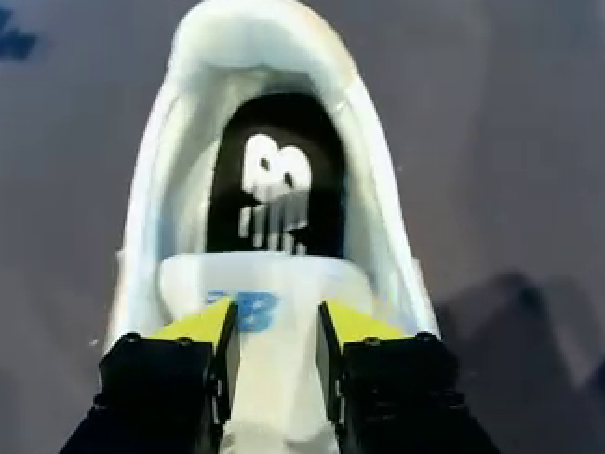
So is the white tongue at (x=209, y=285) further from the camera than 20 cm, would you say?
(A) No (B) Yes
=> A
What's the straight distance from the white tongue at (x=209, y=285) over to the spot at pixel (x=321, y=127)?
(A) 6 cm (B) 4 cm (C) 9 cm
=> C
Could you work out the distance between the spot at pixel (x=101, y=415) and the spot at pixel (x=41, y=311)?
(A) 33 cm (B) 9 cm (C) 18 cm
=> C
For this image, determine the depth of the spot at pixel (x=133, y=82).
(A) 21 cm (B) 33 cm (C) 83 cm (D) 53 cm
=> A
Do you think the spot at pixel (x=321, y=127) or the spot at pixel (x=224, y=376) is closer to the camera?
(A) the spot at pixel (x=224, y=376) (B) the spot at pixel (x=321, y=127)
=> A
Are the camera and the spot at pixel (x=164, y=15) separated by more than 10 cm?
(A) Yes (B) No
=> A
